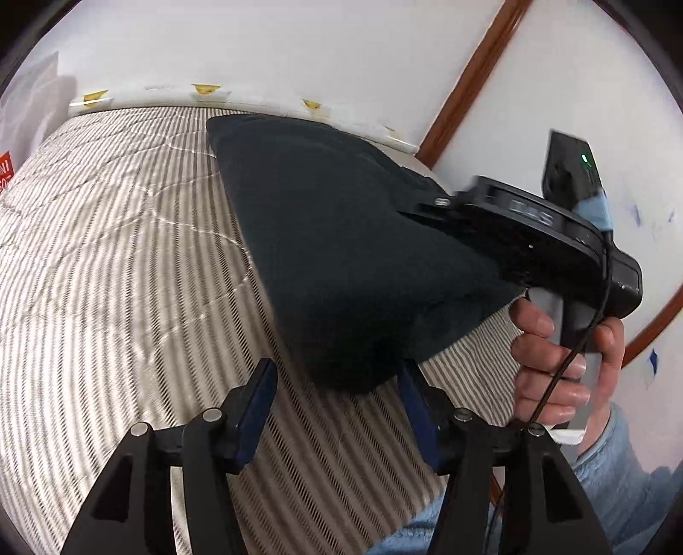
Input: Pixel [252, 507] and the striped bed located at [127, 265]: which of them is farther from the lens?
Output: The striped bed located at [127, 265]
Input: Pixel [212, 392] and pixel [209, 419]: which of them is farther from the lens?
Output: Pixel [212, 392]
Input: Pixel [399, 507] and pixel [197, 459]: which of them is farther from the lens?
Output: Pixel [399, 507]
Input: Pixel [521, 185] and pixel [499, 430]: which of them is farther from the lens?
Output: Pixel [521, 185]
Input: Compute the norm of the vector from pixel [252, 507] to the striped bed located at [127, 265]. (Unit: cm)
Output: 12.5 centimetres
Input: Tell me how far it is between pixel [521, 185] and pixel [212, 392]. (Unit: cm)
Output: 79.4 centimetres
